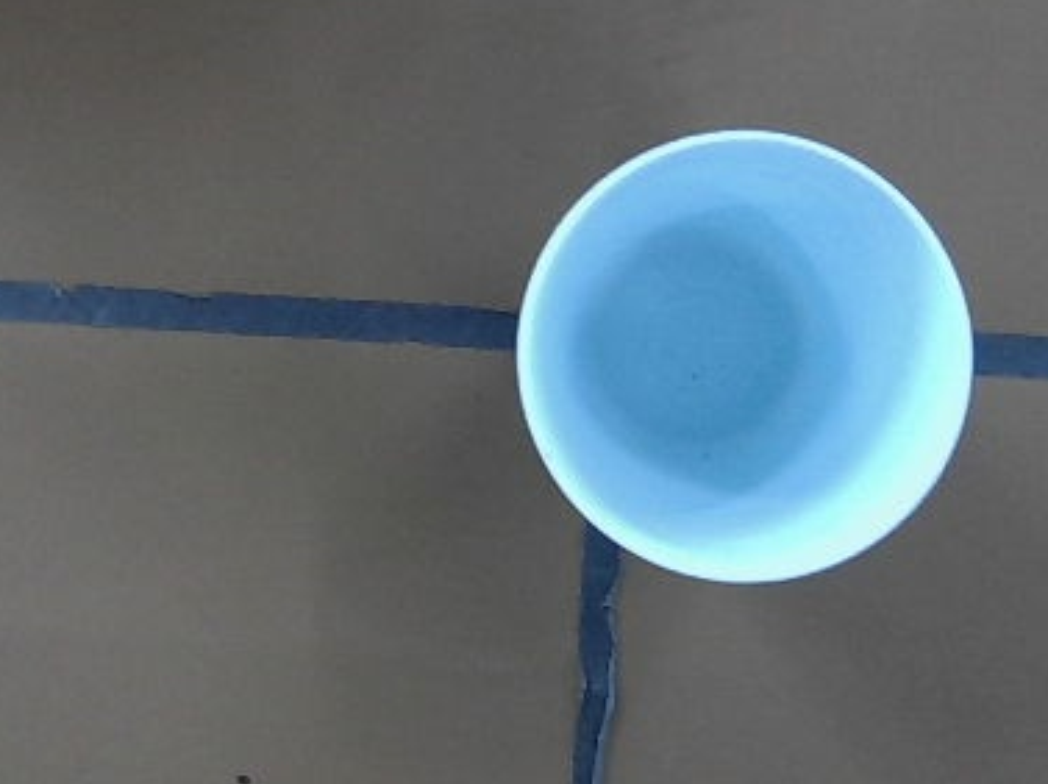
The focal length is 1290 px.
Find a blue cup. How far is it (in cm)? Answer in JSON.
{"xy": [743, 321], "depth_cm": 29.8}
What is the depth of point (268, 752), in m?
0.313
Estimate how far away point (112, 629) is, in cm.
31.5
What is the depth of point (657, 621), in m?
0.305
